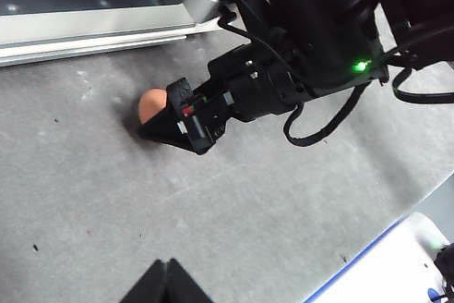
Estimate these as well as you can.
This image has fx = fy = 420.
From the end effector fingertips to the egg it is 29.8 centimetres.
